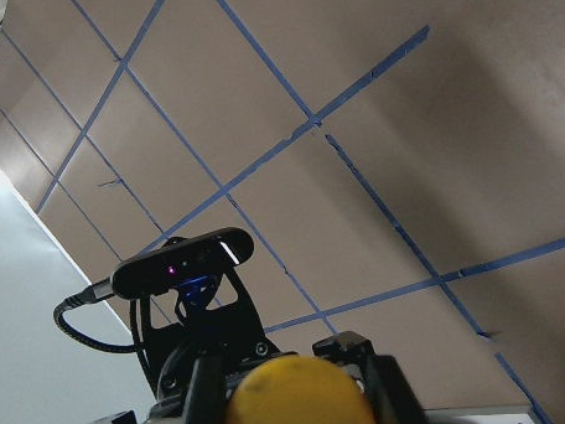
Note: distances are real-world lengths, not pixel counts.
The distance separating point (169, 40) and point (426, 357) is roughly 543 millimetres.
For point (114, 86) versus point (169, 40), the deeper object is point (114, 86).
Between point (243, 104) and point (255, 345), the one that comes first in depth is point (255, 345).
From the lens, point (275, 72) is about 666 millimetres away.
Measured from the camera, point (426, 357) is 789 millimetres away.
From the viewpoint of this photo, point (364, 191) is 686 millimetres away.
